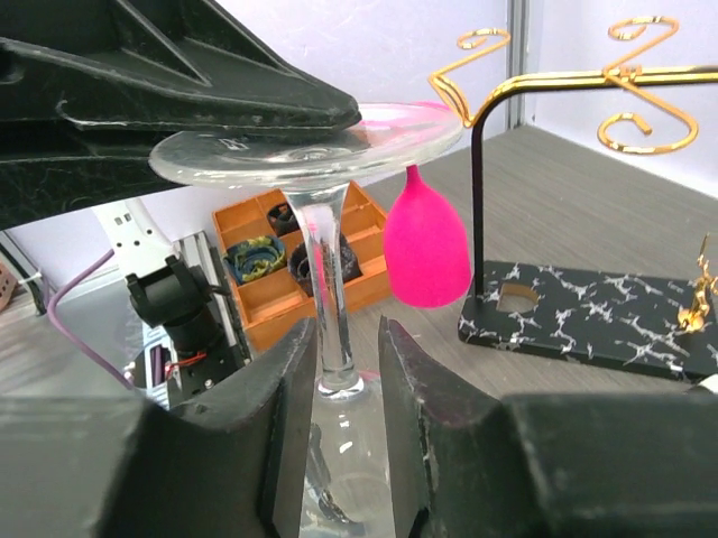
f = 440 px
* **the spot at pixel column 106, row 445 distance to camera (inches):** 1.3
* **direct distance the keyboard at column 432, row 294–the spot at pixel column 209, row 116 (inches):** keyboard not found
